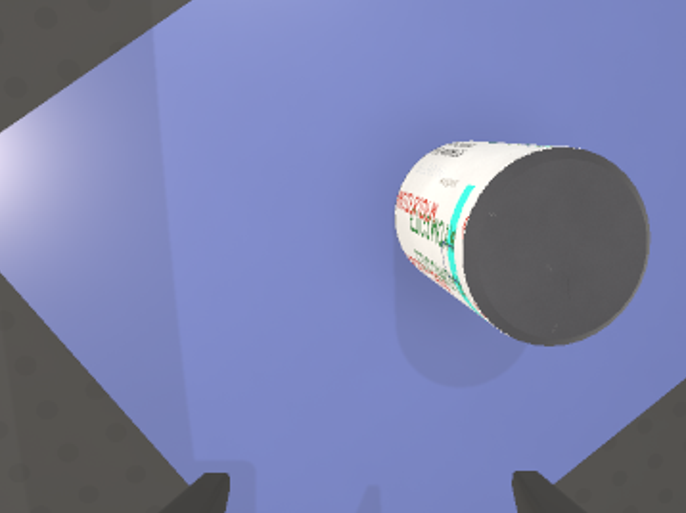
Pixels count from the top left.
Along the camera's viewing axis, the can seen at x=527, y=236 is 24.0 cm out.
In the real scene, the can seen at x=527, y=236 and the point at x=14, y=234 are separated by 22.9 cm, point to point.
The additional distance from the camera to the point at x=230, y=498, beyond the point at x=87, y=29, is 5.2 cm.
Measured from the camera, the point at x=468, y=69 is 33.7 cm away.
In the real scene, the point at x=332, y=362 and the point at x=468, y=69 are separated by 16.4 cm, point to point.
